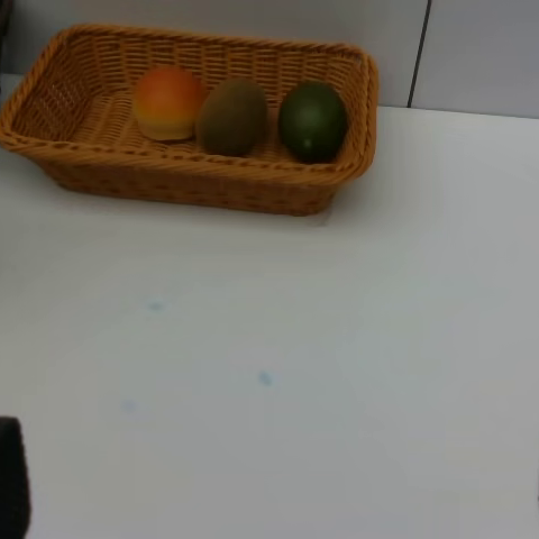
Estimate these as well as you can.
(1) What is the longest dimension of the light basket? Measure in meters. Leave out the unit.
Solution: 0.298
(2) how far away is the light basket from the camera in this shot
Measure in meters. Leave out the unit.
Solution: 0.550
